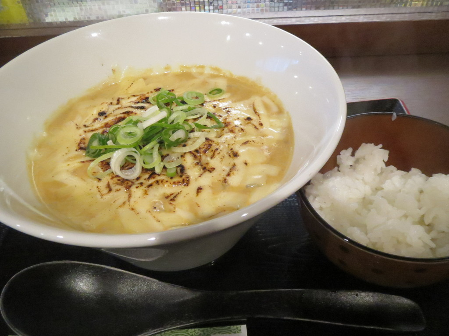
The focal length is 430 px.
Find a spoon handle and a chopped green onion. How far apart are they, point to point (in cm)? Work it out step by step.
Spoon handle: at (322, 306), depth ≈ 22.7 cm
Chopped green onion: at (154, 136), depth ≈ 27.0 cm
Offset across the image ≈ 13.3 cm
Depth offset = 27.0 - 22.7 = 4.3 cm
Total distance = sqrt(offset across the image^2 + depth offset^2) = sqrt(13.3^2 + 4.3^2) = 14.0 cm
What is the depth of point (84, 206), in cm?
24.7
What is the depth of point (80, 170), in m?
0.270
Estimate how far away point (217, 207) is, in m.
0.241
